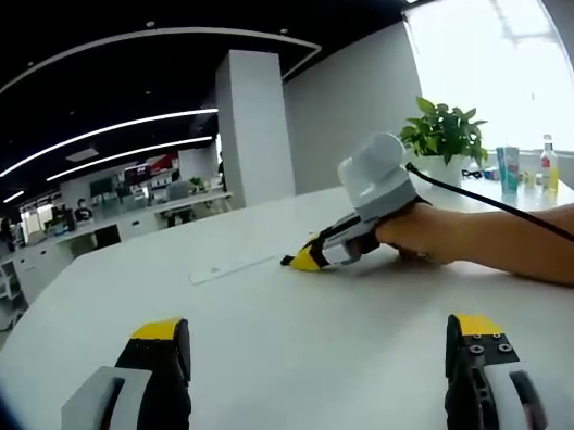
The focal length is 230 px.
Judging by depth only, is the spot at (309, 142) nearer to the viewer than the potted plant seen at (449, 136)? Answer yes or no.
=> no
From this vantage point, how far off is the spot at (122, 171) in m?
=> around 4.15 m
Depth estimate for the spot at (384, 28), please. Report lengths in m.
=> around 1.96 m
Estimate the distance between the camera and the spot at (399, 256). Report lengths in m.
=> around 0.28 m
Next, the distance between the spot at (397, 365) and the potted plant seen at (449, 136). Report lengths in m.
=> around 0.81 m
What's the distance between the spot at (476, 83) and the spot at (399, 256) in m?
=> around 2.35 m
